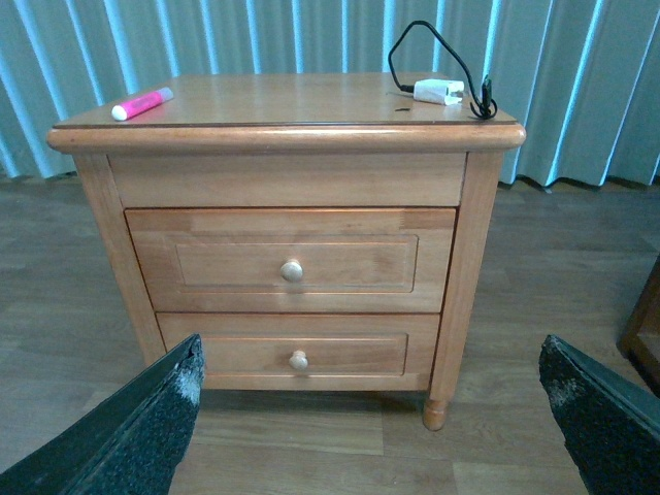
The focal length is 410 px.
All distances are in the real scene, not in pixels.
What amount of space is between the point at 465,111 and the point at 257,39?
1.105 m

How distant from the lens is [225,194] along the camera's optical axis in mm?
446

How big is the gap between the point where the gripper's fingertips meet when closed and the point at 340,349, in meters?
0.479

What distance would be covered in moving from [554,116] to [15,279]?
1858mm

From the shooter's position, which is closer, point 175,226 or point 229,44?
point 175,226

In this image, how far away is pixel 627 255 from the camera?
1.178m

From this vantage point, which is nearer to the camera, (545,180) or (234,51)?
(234,51)

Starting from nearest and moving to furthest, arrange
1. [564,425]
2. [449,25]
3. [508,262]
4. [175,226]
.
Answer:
[564,425], [175,226], [508,262], [449,25]

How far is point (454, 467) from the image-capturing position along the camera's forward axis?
2.018 ft

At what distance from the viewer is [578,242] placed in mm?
1244

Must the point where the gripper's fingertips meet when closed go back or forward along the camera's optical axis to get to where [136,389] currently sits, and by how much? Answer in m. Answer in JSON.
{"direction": "back", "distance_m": 0.023}

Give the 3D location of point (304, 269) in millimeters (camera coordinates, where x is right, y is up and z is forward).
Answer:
(-32, -20, 497)

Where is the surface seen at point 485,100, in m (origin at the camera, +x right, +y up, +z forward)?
(0.144, 0.142, 0.382)

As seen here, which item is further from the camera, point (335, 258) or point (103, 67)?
point (103, 67)

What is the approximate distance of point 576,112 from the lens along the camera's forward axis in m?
1.568

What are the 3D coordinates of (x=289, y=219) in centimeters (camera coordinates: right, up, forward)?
(-4.7, 3.8, 46.1)

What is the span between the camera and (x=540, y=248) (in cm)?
120.1

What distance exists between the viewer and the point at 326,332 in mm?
551

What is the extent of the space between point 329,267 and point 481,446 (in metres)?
0.405

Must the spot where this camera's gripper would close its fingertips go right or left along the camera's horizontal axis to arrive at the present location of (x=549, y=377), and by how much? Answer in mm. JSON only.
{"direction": "right", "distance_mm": 44}

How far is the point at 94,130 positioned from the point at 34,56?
128.9cm

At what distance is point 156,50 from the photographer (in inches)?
51.32

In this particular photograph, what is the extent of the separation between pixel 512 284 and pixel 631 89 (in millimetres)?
1013

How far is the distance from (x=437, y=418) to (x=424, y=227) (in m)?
0.356

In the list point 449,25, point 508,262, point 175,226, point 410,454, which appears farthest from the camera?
point 449,25

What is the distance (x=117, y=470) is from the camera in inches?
2.60

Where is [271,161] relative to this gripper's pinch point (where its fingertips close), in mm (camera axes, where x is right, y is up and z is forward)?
(-69, 117, 325)
